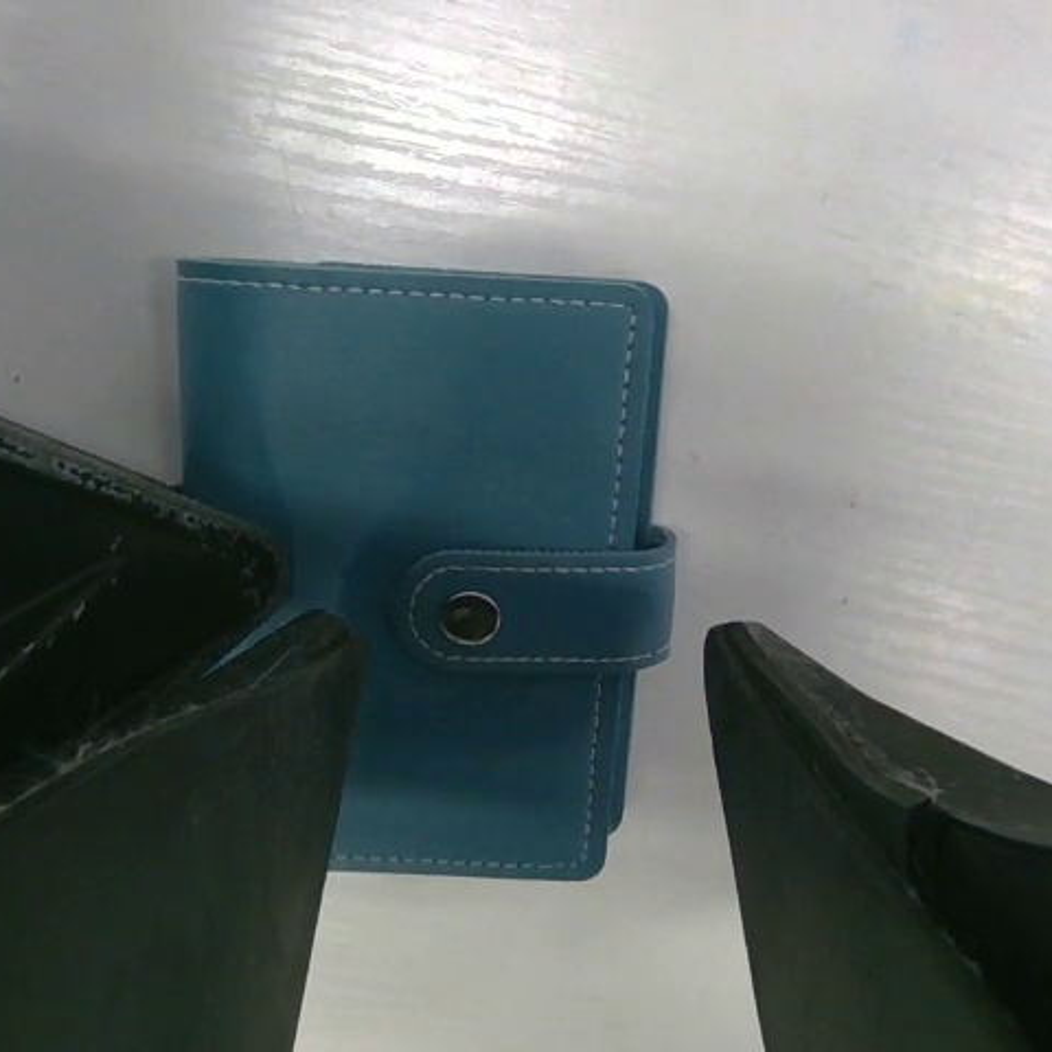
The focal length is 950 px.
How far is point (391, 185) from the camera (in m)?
0.155
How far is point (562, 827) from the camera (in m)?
0.170
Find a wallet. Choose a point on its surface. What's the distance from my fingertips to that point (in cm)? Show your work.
Where the fingertips would meet: at (529, 638), depth ≈ 14.9 cm
Wallet: at (419, 404), depth ≈ 14.8 cm
Forward = object depth - fingertip depth = 14.8 - 14.9 = -0.1 cm
Right of the fingertips ≈ -1.7 cm
Down from the fingertips ≈ -3.7 cm
Straight-line distance = √(forward² + right² + down²) = √((-0.1)² + (-1.7)² + (-3.7)²) = 4.1 cm
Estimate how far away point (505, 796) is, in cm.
16.8
